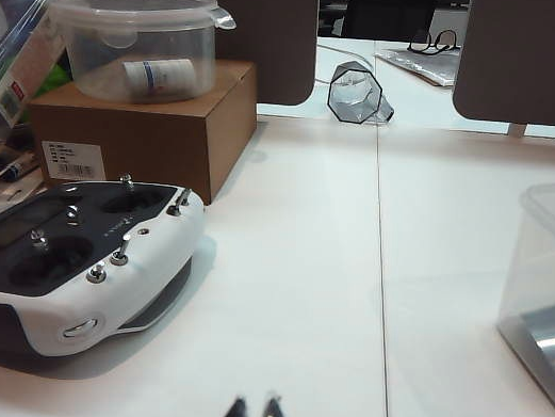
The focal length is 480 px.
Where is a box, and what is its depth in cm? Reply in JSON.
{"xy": [185, 143], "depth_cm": 45.4}
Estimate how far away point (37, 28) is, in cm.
45.4
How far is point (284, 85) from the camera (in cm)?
68.8
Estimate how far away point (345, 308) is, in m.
0.357
